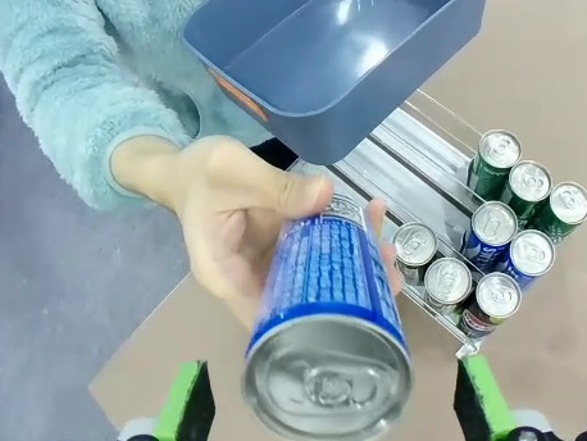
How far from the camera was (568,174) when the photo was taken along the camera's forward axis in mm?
602

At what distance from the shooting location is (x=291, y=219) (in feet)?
0.720

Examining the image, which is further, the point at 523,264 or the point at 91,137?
the point at 523,264

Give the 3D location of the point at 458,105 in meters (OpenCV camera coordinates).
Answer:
(0.256, -0.181, 0.677)

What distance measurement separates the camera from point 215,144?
0.236m

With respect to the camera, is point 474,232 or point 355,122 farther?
point 474,232

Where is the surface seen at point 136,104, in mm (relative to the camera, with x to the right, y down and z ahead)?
(-123, -89, 337)

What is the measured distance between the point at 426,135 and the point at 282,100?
0.295 m

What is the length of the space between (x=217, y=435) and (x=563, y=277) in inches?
20.99

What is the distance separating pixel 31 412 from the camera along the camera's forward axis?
1.590 metres

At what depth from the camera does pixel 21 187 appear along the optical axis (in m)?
2.001

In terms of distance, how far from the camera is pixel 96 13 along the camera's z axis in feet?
1.383

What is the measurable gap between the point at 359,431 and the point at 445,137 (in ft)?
1.970

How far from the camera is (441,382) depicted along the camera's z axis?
1.825 ft

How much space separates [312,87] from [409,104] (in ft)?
0.916

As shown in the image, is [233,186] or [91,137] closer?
[233,186]

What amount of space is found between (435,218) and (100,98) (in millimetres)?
461

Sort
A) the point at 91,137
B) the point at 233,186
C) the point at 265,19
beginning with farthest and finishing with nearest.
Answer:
the point at 265,19
the point at 91,137
the point at 233,186

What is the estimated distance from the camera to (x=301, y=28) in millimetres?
488

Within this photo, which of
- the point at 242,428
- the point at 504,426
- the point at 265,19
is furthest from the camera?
the point at 242,428

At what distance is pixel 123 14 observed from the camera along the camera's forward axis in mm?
442

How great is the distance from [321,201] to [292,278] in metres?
0.060

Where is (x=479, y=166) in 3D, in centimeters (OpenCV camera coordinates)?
(22.2, -6.6, 51.8)
